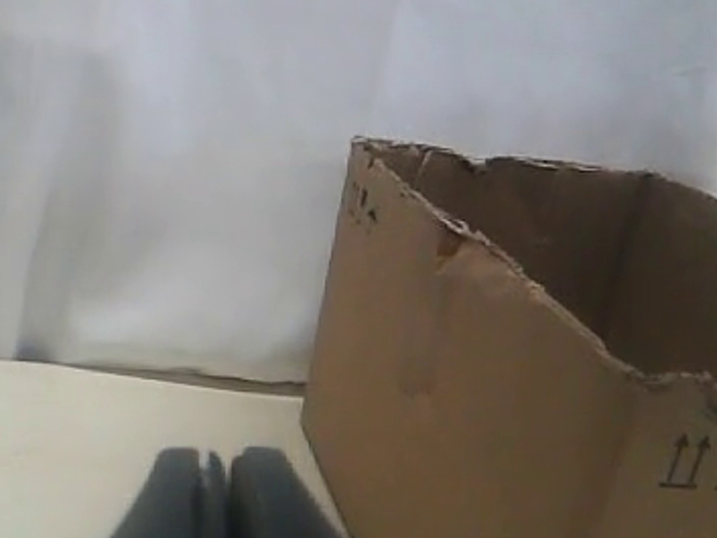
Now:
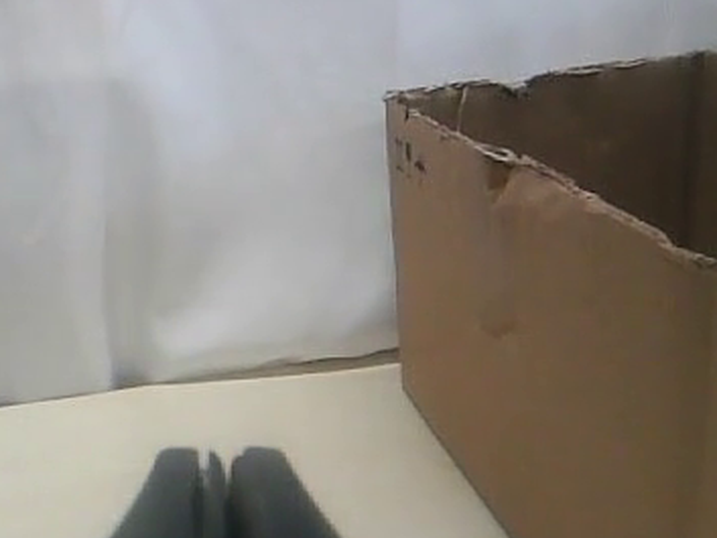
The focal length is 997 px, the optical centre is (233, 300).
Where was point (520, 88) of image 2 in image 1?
[480, 165]
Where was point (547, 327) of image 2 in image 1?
[464, 400]
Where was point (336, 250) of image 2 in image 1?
[269, 275]
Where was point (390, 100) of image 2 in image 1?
[357, 145]
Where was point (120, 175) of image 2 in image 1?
[77, 150]
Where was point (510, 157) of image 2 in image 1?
[465, 230]
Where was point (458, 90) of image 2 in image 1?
[421, 151]
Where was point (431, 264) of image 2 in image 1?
[361, 312]
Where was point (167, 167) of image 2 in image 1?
[125, 154]
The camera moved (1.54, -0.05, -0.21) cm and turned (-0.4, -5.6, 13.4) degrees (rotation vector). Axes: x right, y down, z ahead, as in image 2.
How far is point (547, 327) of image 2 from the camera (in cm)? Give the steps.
Match in image 1: (464, 400)
Lens distortion: small
With the camera's turn undone = (464, 400) rotated by (0.4, 5.6, -13.4) degrees = (585, 326)
Disparity in x = 585 - 547 = 38 px
Pixels from centre = 585 - 233 = 352 px
Depth = (focal length * move right - pixels from centre * move ahead) / disparity = (997 * 1.54 - 352 * (-0.21)) / 38 = (1535.38 - (-73.92)) / 38 = 1609.3 / 38 = 42.4 cm
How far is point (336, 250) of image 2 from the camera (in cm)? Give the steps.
Match in image 1: (269, 275)
Lens distortion: small
With the camera's turn undone = (269, 275) rotated by (0.4, 5.6, -13.4) degrees = (359, 249)
Disparity in x = 359 - 336 = 23 px
Pixels from centre = 359 - 233 = 126 px
Depth = (focal length * move right - pixels from centre * move ahead) / disparity = (997 * 1.54 - 126 * (-0.21)) / 23 = (1535.38 - (-26.46)) / 23 = 1561.84 / 23 = 67.9 cm
